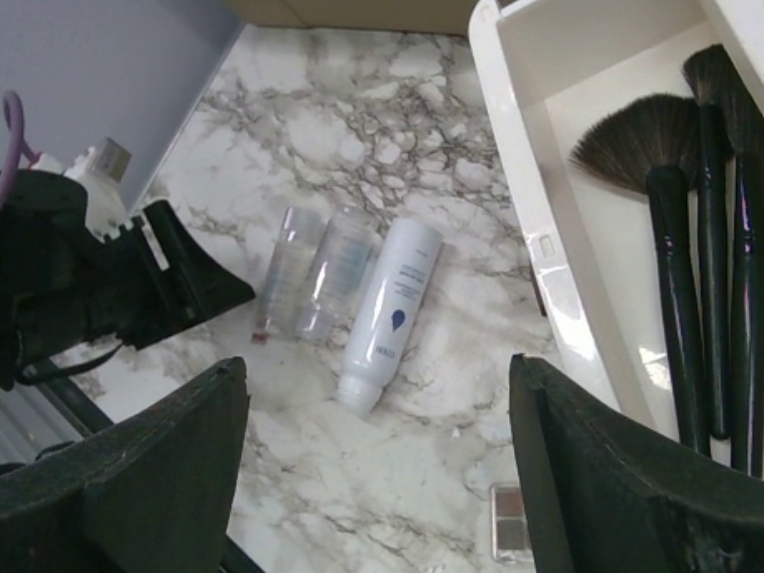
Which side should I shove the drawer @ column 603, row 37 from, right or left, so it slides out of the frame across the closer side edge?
left
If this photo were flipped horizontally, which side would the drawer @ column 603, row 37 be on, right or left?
left
